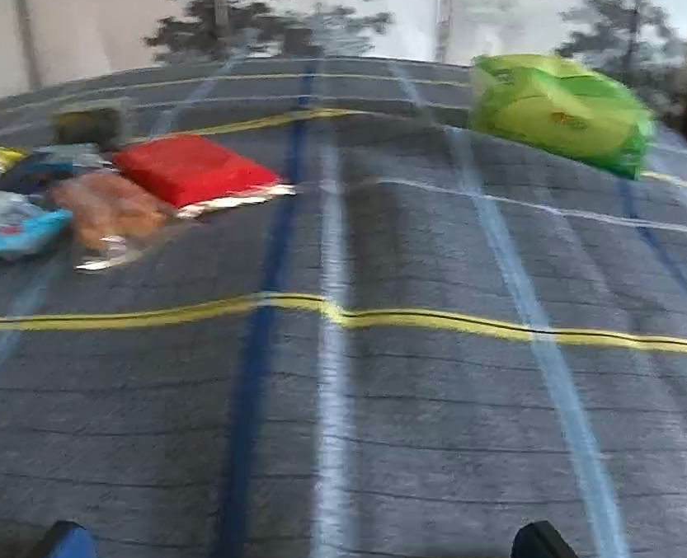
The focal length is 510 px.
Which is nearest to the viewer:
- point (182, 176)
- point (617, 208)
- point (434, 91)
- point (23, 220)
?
point (23, 220)

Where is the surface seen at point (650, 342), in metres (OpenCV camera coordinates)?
(0.125, 0.020, 0.178)

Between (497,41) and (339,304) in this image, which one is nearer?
(339,304)

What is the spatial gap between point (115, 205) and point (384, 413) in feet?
0.55

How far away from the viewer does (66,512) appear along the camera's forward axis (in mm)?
109

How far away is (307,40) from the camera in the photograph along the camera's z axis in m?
1.04

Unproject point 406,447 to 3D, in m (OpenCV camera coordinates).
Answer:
(0.018, 0.046, 0.133)

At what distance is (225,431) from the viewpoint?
0.14 m

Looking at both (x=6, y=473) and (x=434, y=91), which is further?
(x=434, y=91)

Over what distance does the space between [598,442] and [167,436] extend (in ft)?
0.43

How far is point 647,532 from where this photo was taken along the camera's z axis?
11.0 cm

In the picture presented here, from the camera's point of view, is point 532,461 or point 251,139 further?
point 251,139

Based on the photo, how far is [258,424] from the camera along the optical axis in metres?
0.14

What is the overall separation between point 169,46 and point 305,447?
1112 millimetres

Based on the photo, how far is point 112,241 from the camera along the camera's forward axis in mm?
214

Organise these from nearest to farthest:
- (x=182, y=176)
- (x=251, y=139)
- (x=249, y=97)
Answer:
(x=182, y=176) → (x=251, y=139) → (x=249, y=97)

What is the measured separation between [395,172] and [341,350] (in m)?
0.16

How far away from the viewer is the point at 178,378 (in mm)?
151

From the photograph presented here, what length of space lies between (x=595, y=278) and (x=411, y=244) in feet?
0.28

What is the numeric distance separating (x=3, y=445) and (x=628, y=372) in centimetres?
21.5

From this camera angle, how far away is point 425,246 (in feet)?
0.72

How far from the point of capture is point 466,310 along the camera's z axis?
0.18m

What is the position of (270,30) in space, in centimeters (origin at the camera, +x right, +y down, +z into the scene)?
(-14.4, -55.3, 101.0)
